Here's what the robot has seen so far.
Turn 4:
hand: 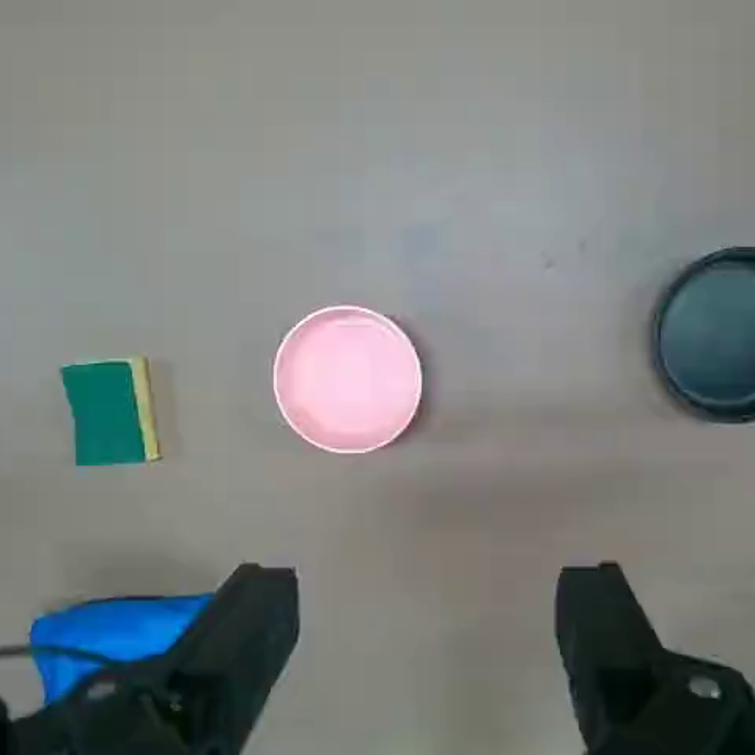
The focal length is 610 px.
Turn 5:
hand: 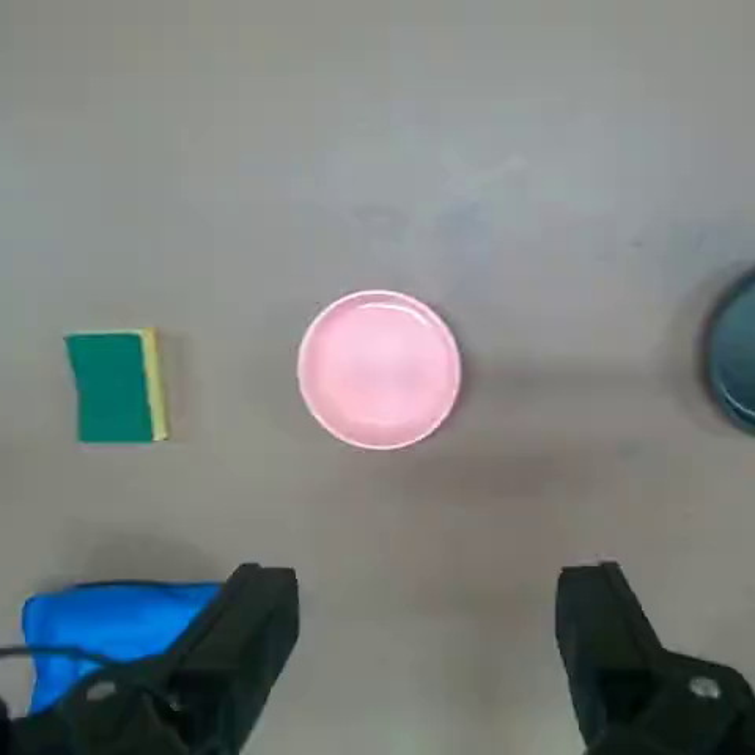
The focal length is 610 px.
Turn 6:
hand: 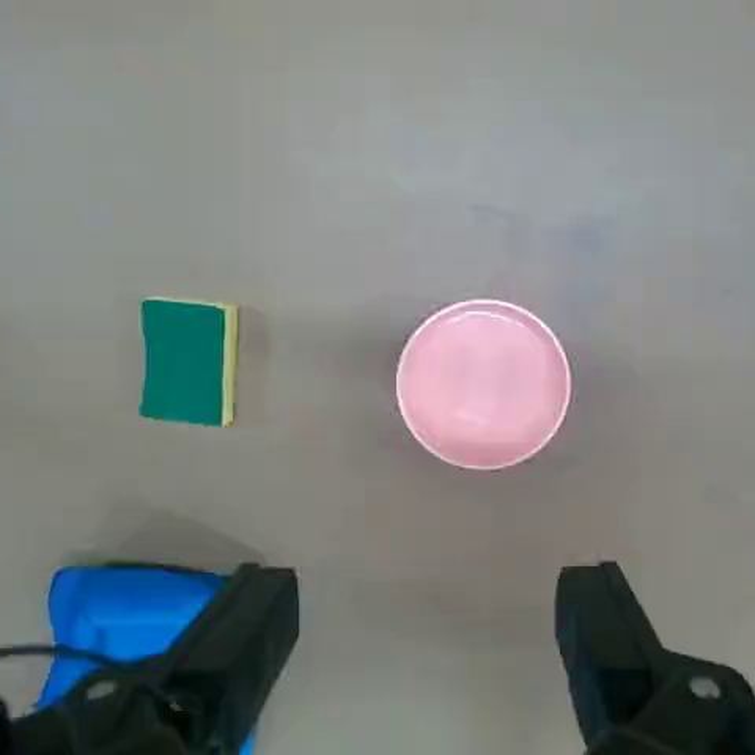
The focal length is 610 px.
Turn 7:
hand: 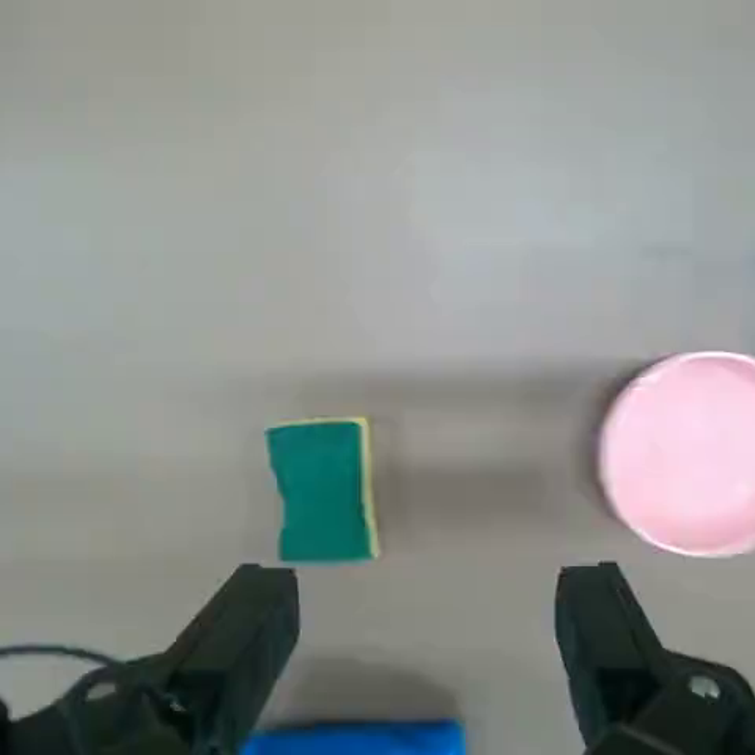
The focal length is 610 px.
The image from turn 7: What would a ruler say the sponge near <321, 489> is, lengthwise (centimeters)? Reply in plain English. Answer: It's 10.5 centimeters long.
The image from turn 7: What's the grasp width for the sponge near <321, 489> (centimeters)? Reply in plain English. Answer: About 6.7 centimeters, judging by the image.
